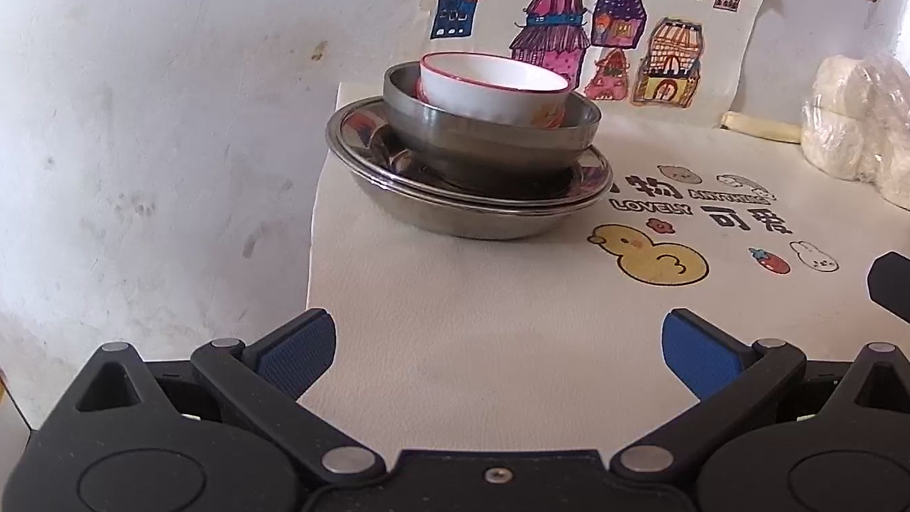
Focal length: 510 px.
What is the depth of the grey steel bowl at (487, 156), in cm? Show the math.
Actual size ≈ 10.6 cm
Edges: (386, 114), (582, 153)
Apparent size = √((582 - 386)² + (153 - 114)²) = 200 px
Distance = focal length · actual size / apparent size = 510 · 10.6 / 200 = 27.0 cm
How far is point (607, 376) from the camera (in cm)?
18.5
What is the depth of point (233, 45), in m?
0.405
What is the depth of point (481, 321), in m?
0.200
